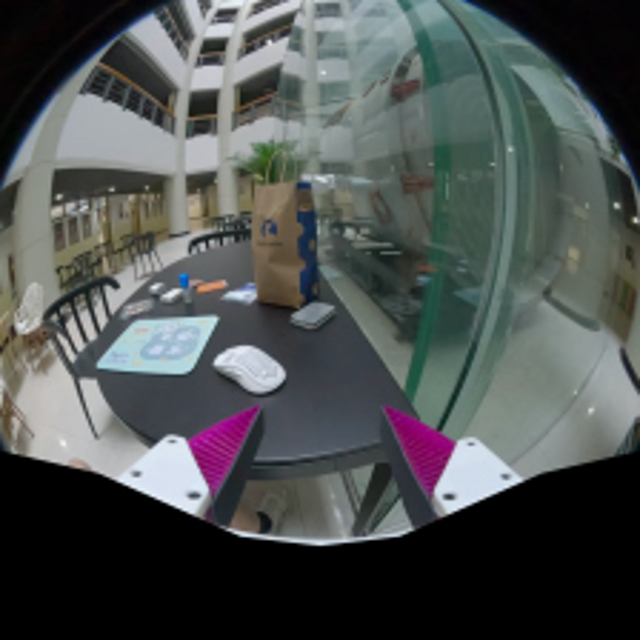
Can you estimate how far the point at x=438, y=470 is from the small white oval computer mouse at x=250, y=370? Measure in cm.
Approximately 31 centimeters.
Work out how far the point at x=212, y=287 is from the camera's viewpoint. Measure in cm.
Approximately 73 centimeters.
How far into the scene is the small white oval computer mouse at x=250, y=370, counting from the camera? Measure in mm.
Approximately 349 millimeters.
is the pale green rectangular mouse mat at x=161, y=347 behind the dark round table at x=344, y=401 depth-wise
Yes.
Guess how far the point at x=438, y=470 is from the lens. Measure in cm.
Approximately 8 centimeters.
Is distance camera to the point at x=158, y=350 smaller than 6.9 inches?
No.
